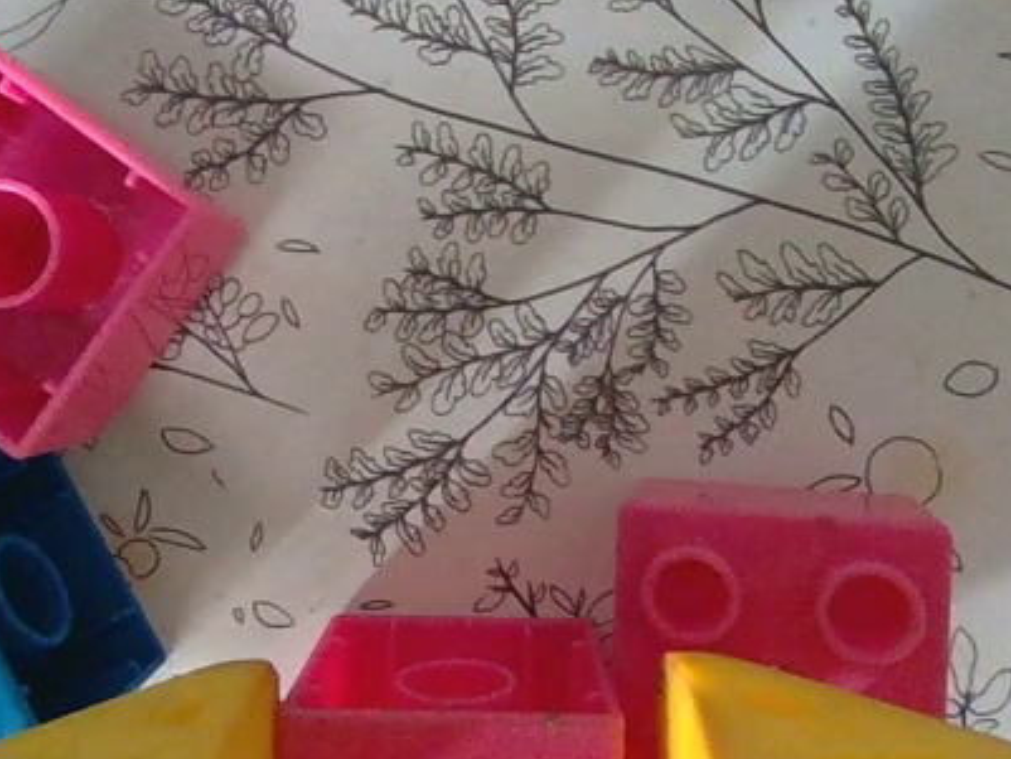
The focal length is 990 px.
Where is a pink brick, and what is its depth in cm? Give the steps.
Pixel: (813, 586)
Edges: (616, 645), (946, 645)
Apparent span = 946 - 616 = 330 px
Physical span ≈ 3.3 cm
Depth = focal length · physical span / apparent span = 990 · 3.3 / 330 = 9.9 cm
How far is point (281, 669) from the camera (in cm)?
12.0
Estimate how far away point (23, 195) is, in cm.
9.9
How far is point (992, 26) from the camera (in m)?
0.117
